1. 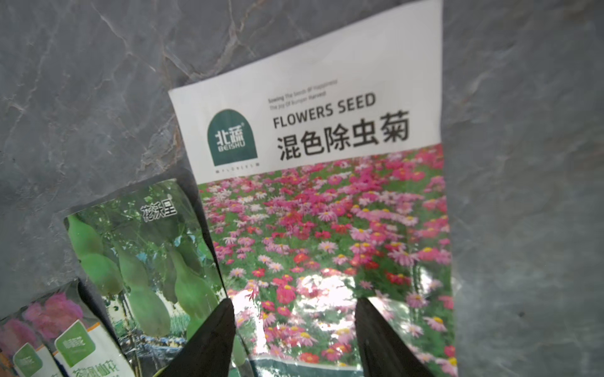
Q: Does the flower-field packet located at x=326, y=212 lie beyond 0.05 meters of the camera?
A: Yes.
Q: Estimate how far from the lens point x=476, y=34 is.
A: Roughly 0.068 meters.
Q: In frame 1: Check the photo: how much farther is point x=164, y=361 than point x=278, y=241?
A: Roughly 0.051 meters.
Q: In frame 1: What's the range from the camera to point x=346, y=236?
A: Roughly 0.098 meters.
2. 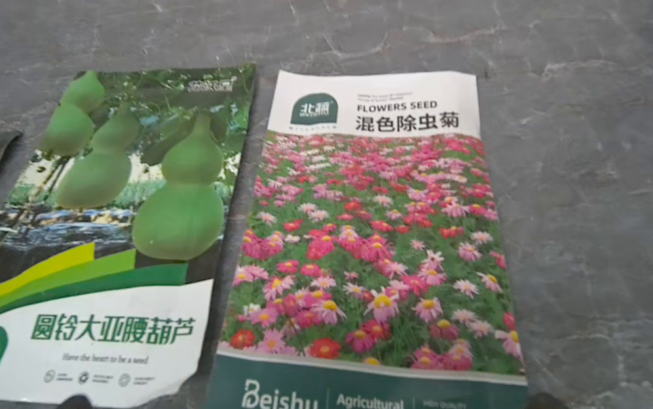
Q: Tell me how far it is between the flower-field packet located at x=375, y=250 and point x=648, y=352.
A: Roughly 0.103 meters.
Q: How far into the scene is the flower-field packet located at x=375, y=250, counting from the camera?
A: Roughly 0.194 meters.
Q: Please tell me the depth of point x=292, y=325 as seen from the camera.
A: Roughly 0.179 meters.
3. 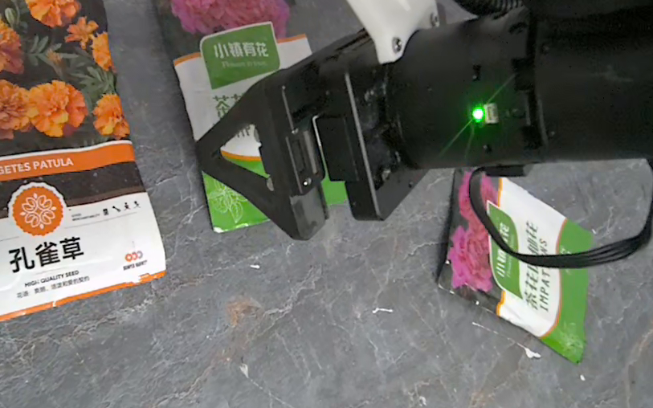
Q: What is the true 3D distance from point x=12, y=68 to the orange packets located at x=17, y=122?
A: Roughly 0.027 meters.
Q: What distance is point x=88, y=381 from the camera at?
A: Roughly 0.240 meters.
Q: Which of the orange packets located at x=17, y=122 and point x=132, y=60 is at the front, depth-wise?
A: The orange packets located at x=17, y=122.
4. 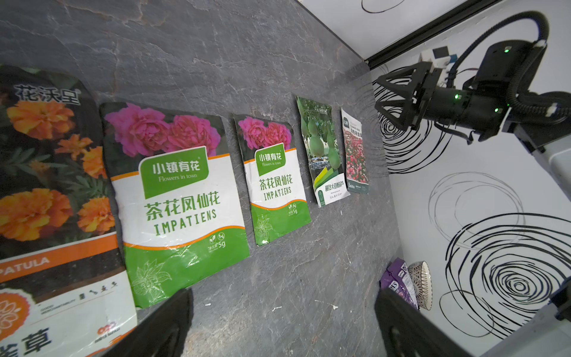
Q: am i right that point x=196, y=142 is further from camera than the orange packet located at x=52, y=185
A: Yes.
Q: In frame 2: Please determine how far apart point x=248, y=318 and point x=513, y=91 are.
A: Roughly 0.175 meters.
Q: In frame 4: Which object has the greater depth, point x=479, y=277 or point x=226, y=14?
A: Point x=479, y=277.
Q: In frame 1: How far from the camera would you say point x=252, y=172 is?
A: Roughly 0.102 meters.
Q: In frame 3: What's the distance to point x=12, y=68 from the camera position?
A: Roughly 0.247 meters.
